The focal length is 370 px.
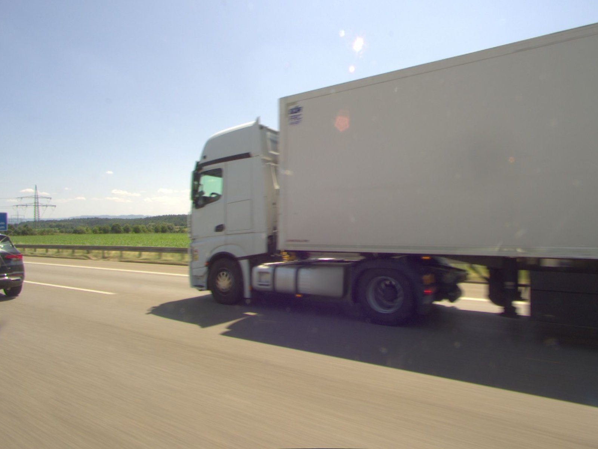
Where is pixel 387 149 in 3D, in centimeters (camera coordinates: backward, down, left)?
(-596, -118, -145)

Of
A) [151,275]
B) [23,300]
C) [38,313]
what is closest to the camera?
[38,313]

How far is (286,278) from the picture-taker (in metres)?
7.20

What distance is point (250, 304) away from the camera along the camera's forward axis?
7.57 metres

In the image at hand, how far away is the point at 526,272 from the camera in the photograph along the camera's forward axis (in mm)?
5148

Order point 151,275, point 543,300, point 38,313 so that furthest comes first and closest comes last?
1. point 151,275
2. point 38,313
3. point 543,300

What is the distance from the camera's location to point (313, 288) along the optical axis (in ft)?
22.0

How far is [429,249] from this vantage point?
5.49 metres

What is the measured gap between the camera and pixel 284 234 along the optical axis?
7215 mm

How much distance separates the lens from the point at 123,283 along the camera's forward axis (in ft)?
38.8

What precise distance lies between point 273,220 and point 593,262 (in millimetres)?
5195

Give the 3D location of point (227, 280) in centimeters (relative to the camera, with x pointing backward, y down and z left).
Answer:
(-826, 118, 157)

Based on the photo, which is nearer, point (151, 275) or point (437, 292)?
point (437, 292)

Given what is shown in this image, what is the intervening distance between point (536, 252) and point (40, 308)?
29.8ft

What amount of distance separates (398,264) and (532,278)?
218cm

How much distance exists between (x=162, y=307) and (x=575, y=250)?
23.9 feet

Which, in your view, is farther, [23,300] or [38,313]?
[23,300]

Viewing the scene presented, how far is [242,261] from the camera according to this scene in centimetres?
779

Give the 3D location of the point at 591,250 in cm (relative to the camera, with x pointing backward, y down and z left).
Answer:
(-437, 31, -365)

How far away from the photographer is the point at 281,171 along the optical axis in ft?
23.7

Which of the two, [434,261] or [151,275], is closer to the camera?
[434,261]

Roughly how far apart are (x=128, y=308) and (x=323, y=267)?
13.5 ft

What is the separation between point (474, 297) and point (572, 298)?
1.27m
